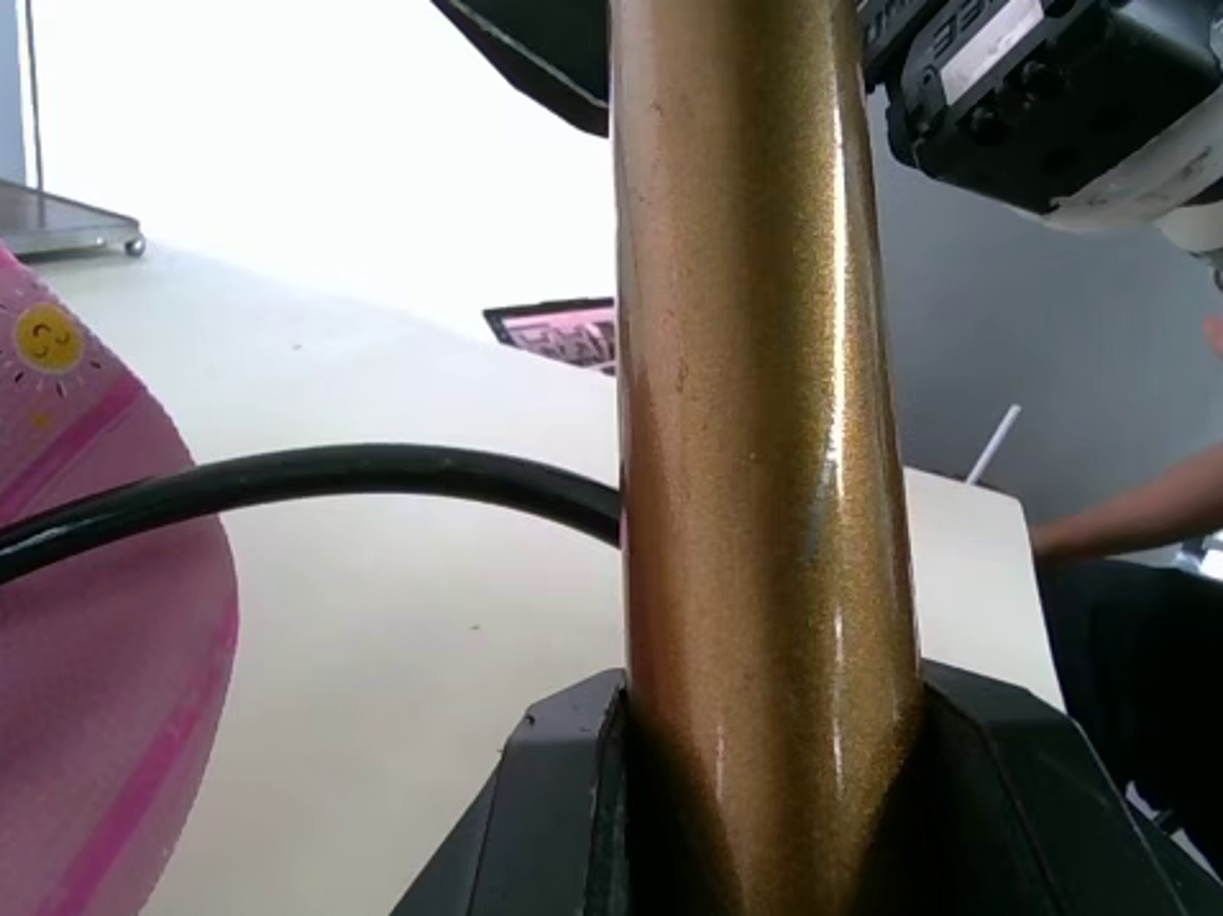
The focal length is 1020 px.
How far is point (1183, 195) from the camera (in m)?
0.176
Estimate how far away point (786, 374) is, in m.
0.082
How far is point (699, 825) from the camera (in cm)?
7.7
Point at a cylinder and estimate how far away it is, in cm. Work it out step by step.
Location: (768, 607)
Edges: (624, 472), (896, 463)
Apparent span = √((896 − 624)² + (472 − 463)²) = 272 px
Actual span ≈ 2.3 cm
Distance = focal length × actual span ÷ apparent span = 1020 × 2.3 ÷ 272 = 8.6 cm
